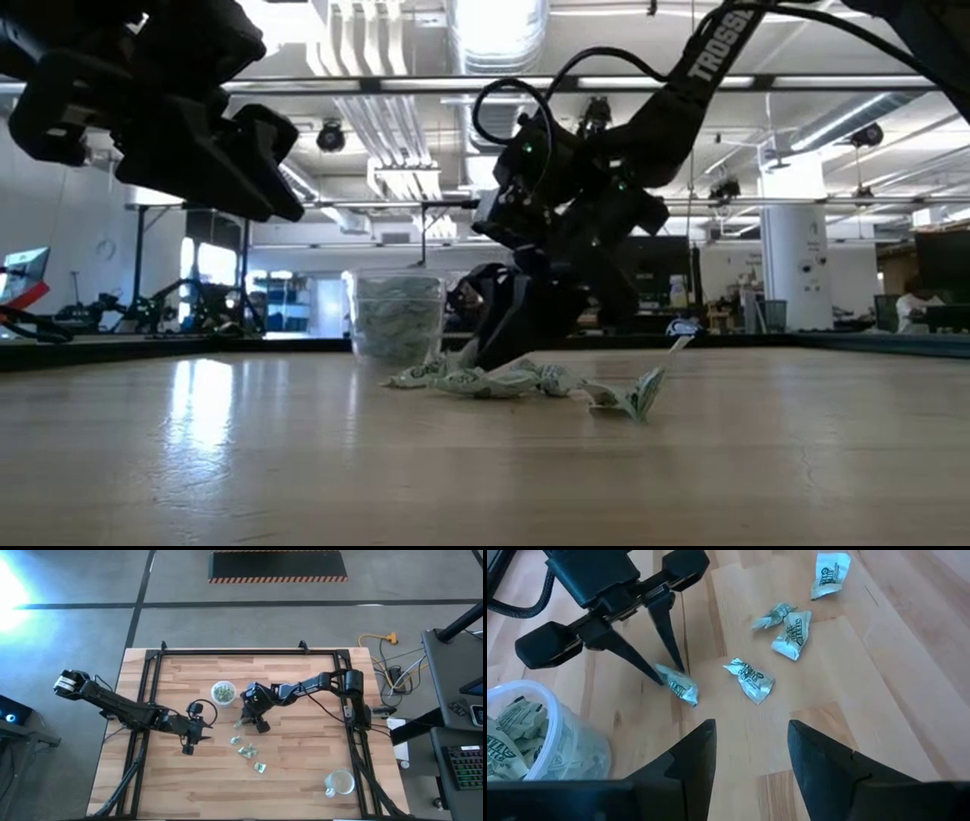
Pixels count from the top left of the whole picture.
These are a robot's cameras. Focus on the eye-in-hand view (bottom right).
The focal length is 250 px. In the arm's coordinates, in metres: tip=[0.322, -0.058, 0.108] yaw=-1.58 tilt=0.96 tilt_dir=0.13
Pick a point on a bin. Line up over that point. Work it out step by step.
Bin: at (539, 734)
Where the gripper would land: (769, 783)
Error right in the picture ≈ -0.167 m
Error up in the picture ≈ 0.027 m
Picture right, in the arm's axes = (cos(yaw), sin(yaw)) = (cos(-1.58), sin(-1.58)) = (-0.009, -1.000)
Picture up, in the arm's axes = (-sin(yaw), cos(yaw)) = (1.000, -0.009)
Move = error right × picture right + error up × picture up = -0.167 × (-0.009, -1.000) + 0.027 × (1.000, -0.009) = (0.029, 0.167) m
Target = tip + move = (0.322, -0.058) + (0.029, 0.167) = (0.351, 0.109) m
Length of the move = √(0.029² + 0.167²) = 0.169 m
Lined up already (within 0.02 m)? 0.169 ≥ 0.02, so no
